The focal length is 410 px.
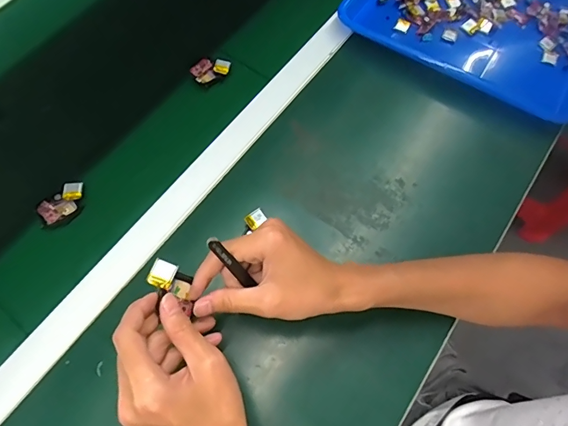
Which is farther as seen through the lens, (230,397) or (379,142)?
(379,142)

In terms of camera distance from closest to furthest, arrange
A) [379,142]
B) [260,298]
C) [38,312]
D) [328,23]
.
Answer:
[260,298] → [38,312] → [379,142] → [328,23]

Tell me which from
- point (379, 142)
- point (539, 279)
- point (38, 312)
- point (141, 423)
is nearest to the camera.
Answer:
point (141, 423)

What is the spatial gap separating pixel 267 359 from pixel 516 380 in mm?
990

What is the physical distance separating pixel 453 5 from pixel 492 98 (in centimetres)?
16.5

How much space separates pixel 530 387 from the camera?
42.80 inches

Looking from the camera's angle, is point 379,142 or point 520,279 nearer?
point 520,279

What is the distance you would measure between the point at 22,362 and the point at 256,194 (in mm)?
292

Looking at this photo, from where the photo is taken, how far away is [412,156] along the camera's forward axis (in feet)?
1.640

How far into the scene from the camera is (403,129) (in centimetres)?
50.9

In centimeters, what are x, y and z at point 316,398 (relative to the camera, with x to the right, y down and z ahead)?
(3.1, 17.9, 39.4)

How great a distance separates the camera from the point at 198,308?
0.347 m

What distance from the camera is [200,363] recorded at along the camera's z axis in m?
0.300

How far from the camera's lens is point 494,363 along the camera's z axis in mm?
1119

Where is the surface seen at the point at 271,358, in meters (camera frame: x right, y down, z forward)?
(-0.012, 0.144, 0.405)

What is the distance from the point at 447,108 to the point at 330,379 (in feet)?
1.245

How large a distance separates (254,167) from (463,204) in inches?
9.81

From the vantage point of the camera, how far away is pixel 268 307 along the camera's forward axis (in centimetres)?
33.4

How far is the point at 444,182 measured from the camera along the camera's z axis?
0.492 m

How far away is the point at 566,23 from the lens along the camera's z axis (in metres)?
0.574

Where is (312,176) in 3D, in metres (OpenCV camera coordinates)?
(0.034, -0.043, 0.481)

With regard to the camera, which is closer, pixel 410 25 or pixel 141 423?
pixel 141 423

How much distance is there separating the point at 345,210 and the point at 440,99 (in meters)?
0.222
